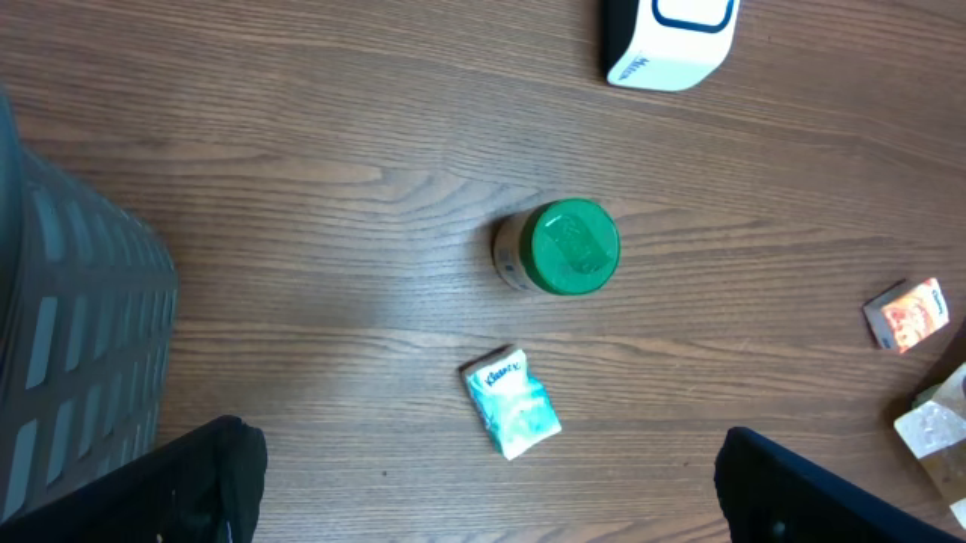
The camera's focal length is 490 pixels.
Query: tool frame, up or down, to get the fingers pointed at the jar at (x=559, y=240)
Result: You'd move down.
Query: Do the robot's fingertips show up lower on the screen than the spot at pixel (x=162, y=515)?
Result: No.
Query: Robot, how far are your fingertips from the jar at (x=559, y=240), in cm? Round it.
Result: 24 centimetres in a straight line.
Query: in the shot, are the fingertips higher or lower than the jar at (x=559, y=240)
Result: In the shot, the fingertips appear lower than the jar at (x=559, y=240).
